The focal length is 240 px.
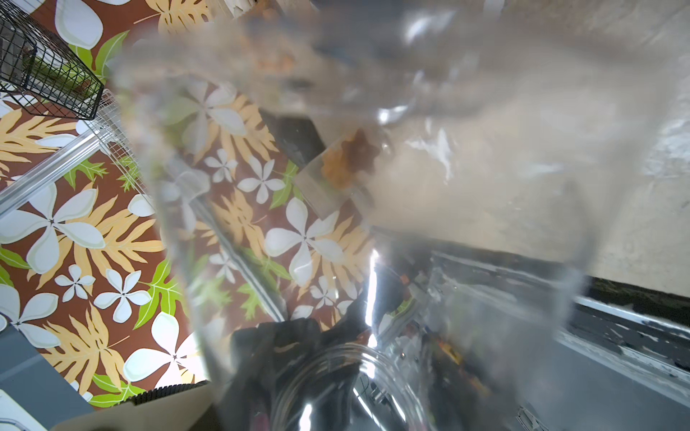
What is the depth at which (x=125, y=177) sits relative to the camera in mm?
715

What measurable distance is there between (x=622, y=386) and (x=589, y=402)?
119 millimetres

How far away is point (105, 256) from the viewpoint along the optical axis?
2.304 ft

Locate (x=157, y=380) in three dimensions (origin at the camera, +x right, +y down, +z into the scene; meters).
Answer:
(-0.554, 0.464, 0.721)

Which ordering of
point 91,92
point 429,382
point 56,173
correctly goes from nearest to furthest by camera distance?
point 429,382 → point 91,92 → point 56,173

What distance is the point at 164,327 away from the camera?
2.381 feet

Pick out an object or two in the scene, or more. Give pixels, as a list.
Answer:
- blurred jar (373, 223)

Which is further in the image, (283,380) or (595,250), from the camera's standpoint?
(595,250)

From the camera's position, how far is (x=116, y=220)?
0.709 metres

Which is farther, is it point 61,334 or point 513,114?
point 61,334

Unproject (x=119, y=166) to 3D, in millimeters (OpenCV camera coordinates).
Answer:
(-661, -131, 712)

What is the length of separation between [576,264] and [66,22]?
2.737 ft

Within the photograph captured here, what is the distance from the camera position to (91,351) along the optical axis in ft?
2.271

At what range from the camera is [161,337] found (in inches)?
28.52

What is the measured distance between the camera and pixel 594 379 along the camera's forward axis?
26.6 centimetres

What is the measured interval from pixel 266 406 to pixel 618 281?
23.1 cm

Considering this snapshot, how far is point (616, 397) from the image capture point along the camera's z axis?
257 mm

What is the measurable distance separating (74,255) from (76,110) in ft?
1.262
